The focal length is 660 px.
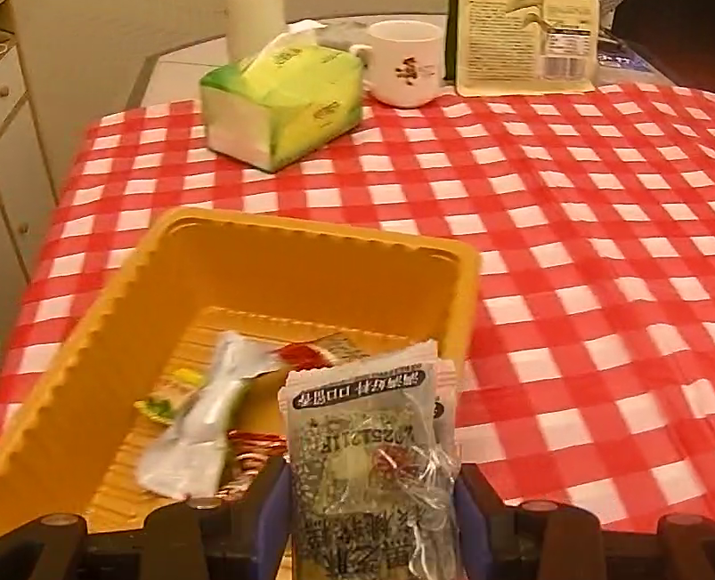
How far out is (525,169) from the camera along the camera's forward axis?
61.3 centimetres

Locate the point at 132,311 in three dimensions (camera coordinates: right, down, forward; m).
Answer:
(-0.137, 0.012, 0.388)

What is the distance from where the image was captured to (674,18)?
109.7cm

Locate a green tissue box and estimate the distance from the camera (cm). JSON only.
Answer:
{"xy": [285, 108], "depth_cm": 57.8}

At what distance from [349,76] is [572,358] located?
36.1 cm

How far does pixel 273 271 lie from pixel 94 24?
115.5cm

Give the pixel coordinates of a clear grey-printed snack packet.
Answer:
(370, 463)

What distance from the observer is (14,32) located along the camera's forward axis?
1.251 m

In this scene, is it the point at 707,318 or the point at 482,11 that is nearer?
the point at 707,318

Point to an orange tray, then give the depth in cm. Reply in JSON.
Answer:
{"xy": [125, 321], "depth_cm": 38.0}

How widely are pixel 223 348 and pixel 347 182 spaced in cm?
24.9

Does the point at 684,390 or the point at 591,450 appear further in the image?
the point at 684,390

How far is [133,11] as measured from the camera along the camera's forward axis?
129.2cm

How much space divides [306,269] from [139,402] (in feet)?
0.450

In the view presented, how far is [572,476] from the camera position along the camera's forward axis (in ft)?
1.148

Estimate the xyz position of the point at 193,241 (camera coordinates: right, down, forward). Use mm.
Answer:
(-111, -33, 441)

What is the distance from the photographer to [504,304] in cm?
46.5

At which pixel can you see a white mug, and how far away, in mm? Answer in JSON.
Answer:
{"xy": [404, 63], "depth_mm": 683}

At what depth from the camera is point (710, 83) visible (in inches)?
46.47

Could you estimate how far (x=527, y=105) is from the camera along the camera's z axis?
738 mm

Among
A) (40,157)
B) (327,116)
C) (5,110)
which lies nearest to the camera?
(327,116)
